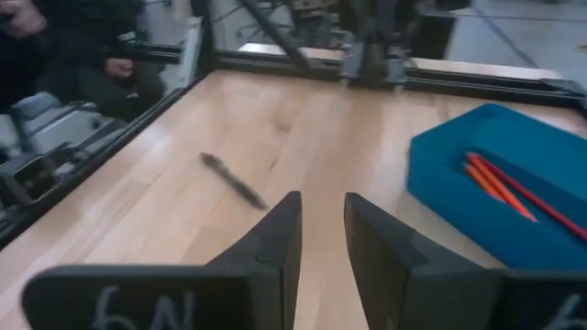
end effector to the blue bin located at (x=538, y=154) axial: 27 cm.
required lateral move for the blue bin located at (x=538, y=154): Right.
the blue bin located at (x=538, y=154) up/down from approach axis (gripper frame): 7 cm down.
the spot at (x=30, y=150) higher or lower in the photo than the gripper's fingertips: Higher.
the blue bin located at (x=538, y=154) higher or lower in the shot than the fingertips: Higher.
